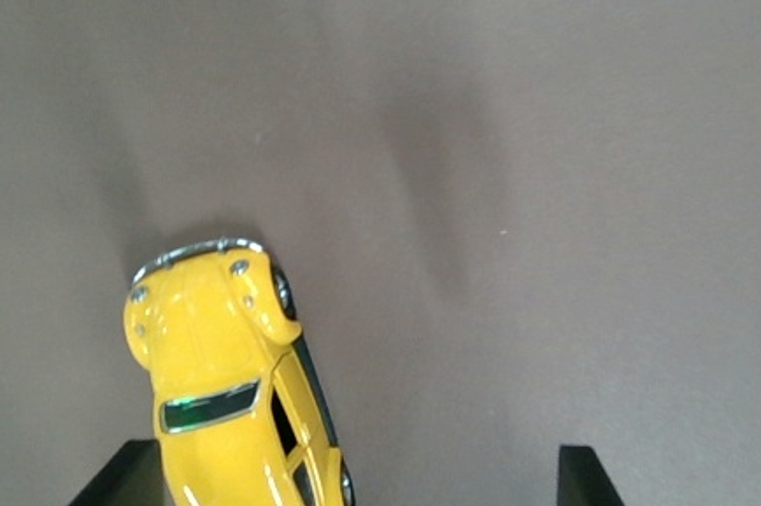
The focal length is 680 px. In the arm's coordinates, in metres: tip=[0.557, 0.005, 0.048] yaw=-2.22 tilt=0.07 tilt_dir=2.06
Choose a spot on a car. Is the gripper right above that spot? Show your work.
Car: pixel (253, 459)
Going straight down, the gripper lands at: (379, 378)
Gap right in the picture ≈ -0.032 m
Gap up in the picture ≈ -0.009 m
Picture right, in the arm's axes = (cos(yaw), sin(yaw)) = (cos(-2.22), sin(-2.22)) = (-0.605, -0.797)
Picture up, in the arm's axes = (-sin(yaw), cos(yaw)) = (0.797, -0.605)
Move = gap right × picture right + gap up × picture up = -0.032 × (-0.605, -0.797) + (-0.009) × (0.797, -0.605) = (0.012, 0.031) m
Target = tip + move = (0.557, 0.005) + (0.012, 0.031) = (0.569, 0.036) m
Distance to move = √(0.012² + 0.031²) = 0.033 m
Lined up (within 0.02 m)? 0.033 ≥ 0.02, so no
